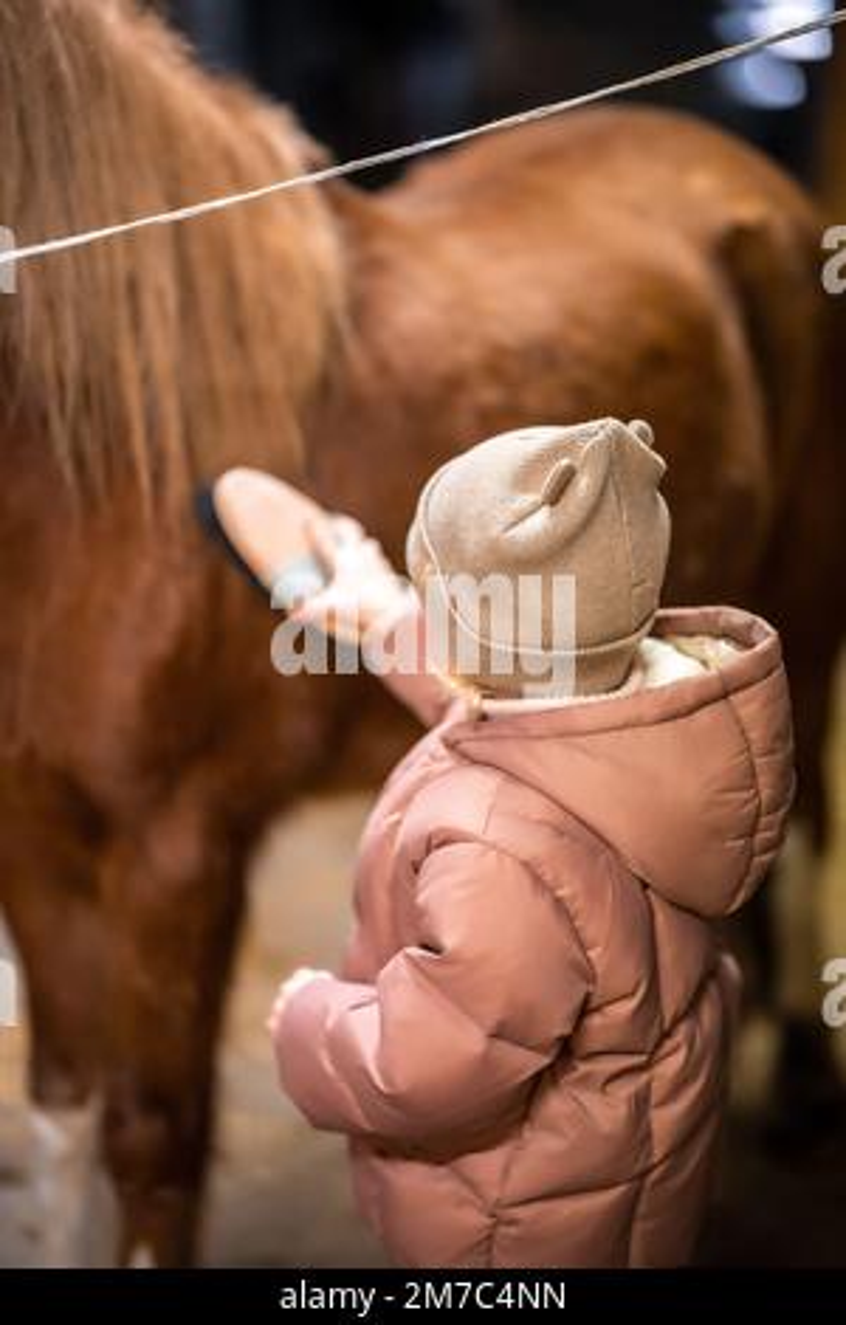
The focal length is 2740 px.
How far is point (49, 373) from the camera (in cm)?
237.0
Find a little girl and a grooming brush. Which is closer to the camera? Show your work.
Little girl: pixel (542, 878), depth ≈ 188.1 cm
Grooming brush: pixel (266, 534), depth ≈ 228.1 cm
Depths: 188.1 < 228.1
Closer: little girl
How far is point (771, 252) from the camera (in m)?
3.236
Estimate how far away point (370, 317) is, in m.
2.697
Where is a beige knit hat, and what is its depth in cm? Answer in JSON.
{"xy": [542, 556], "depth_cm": 183.2}
